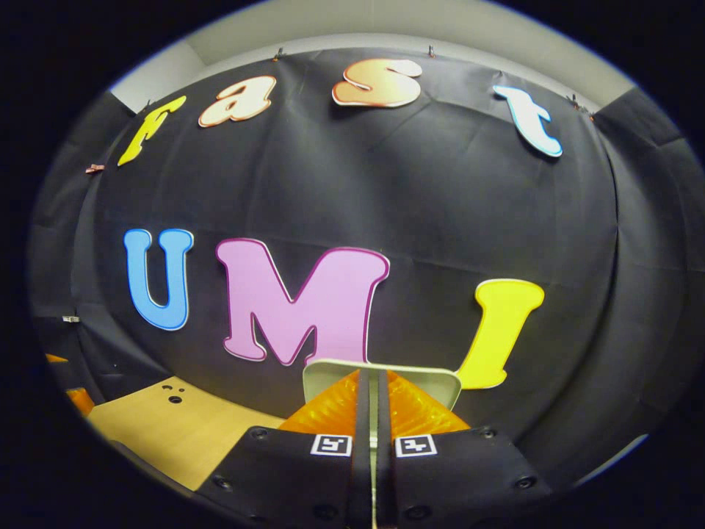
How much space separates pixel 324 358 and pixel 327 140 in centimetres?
48.8

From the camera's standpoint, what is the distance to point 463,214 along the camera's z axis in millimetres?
377

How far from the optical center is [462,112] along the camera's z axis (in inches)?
14.17

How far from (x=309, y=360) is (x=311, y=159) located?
0.450 metres

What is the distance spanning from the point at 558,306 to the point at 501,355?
18.1 centimetres

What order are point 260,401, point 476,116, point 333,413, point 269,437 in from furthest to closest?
point 260,401 > point 476,116 > point 333,413 > point 269,437

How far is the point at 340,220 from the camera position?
40.5cm

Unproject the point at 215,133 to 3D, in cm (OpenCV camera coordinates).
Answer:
(-35.7, -37.8, 42.7)

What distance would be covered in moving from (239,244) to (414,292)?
34.8 cm

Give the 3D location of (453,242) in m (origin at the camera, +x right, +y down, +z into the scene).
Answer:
(0.175, -0.046, 0.382)

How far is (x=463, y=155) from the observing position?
14.55 inches

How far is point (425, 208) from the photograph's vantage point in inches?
15.19

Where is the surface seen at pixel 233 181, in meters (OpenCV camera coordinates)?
(-0.257, -0.200, 0.426)

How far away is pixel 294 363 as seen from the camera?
0.449 metres

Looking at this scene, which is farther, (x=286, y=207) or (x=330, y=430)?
(x=286, y=207)

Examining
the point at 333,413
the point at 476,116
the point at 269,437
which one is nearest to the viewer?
the point at 269,437

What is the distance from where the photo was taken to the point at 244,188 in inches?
16.67

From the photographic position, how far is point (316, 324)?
1.390 feet

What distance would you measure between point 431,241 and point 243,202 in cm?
37.3

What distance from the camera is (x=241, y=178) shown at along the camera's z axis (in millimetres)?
423

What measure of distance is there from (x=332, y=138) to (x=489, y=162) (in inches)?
12.34

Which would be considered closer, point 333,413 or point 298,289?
point 333,413

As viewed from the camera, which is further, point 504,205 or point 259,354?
point 259,354
